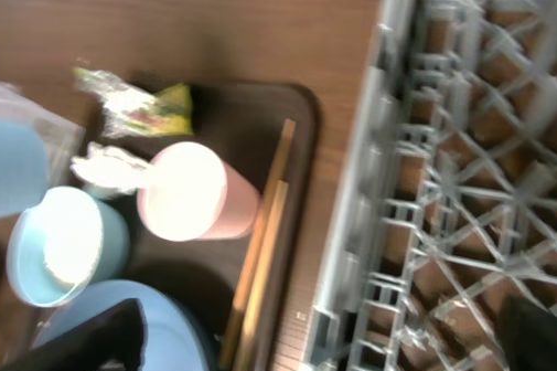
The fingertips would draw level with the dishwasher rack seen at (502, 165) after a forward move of 7.8in.
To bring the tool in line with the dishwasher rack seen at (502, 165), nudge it right.
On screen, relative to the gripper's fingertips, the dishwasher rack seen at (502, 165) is higher.
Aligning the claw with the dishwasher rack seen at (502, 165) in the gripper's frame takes 5.6in right and 1.0in down.
